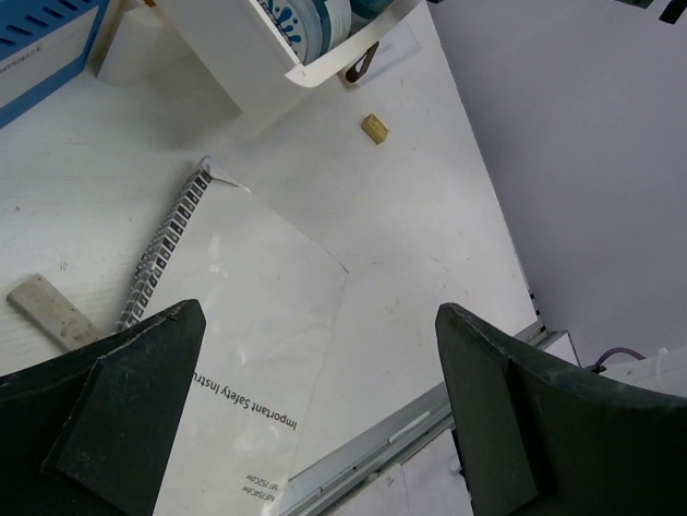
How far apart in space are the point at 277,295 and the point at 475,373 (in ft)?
0.908

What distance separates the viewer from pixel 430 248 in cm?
56.3

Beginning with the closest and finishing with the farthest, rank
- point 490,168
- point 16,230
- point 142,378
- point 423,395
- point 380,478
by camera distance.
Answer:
point 142,378 → point 16,230 → point 380,478 → point 423,395 → point 490,168

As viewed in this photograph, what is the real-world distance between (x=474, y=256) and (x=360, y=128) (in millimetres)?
255

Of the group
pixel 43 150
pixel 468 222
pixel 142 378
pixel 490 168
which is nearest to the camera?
pixel 142 378

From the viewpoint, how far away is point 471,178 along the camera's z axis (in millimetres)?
693

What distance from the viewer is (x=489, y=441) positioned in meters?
0.100

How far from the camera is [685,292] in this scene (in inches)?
25.21

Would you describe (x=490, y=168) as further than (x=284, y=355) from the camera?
Yes

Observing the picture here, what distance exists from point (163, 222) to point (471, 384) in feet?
0.887

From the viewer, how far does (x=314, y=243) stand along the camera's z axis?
41.4 cm

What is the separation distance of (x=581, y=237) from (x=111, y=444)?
0.774m

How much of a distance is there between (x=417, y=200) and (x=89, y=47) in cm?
39.8

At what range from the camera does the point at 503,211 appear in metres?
0.795

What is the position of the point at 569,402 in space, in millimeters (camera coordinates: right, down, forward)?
(35, 22, 67)

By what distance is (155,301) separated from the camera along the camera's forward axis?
0.281 meters

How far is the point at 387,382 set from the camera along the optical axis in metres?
0.446

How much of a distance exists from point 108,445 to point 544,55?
32.30 inches

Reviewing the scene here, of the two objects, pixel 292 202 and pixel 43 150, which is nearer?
pixel 43 150

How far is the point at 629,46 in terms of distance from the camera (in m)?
0.636

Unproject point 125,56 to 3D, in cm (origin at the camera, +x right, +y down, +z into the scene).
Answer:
(-15.7, -14.6, 30.4)

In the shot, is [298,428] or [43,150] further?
[298,428]

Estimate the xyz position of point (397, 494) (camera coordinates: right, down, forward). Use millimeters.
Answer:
(52, 229, 411)
